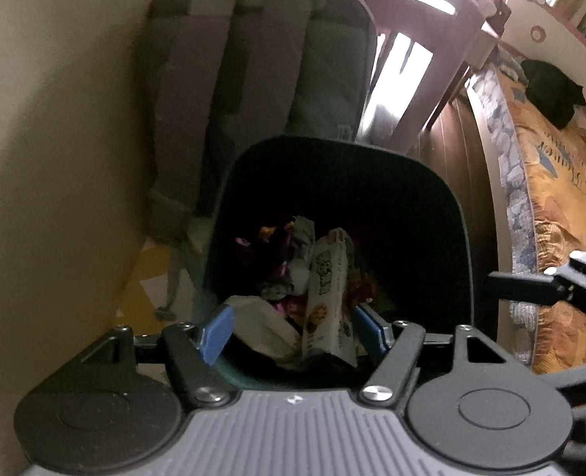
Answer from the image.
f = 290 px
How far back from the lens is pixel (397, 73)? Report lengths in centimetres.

Somewhere near 145.9 centimetres.

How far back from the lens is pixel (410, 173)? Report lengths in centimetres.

Somewhere near 27.2 centimetres.

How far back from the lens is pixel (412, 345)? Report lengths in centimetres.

Somewhere near 8.2 centimetres.

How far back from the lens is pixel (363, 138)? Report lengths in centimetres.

Somewhere near 118.6 centimetres.

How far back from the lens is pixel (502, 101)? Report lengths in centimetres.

Somewhere near 89.1 centimetres.

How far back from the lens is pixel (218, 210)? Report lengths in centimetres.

Somewhere near 22.0 centimetres.

